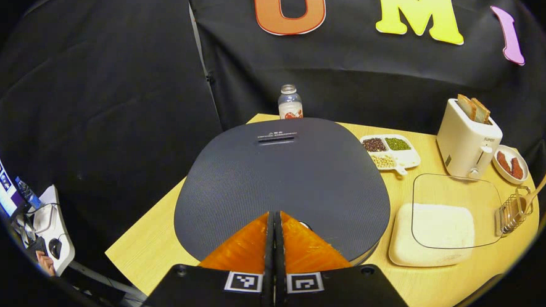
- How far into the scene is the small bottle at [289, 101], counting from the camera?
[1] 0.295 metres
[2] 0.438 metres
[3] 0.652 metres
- 2
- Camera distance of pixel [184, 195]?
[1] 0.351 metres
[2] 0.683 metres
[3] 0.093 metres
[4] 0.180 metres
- 4
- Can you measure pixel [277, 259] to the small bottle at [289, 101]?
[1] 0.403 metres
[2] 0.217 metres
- 1
